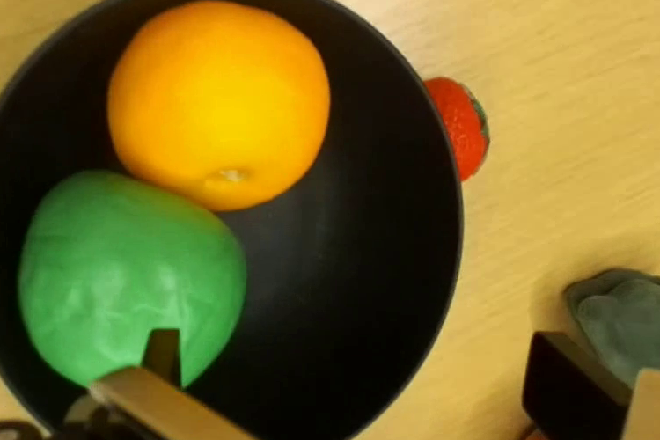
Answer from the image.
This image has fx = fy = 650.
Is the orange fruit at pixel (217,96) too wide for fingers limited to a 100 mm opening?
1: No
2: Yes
1
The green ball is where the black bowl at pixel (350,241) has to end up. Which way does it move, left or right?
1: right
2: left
2
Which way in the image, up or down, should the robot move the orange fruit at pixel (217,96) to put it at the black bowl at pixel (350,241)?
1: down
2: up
1
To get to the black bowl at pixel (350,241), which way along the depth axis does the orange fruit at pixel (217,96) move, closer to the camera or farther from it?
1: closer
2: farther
2
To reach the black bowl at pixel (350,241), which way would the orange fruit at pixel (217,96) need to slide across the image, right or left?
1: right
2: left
1
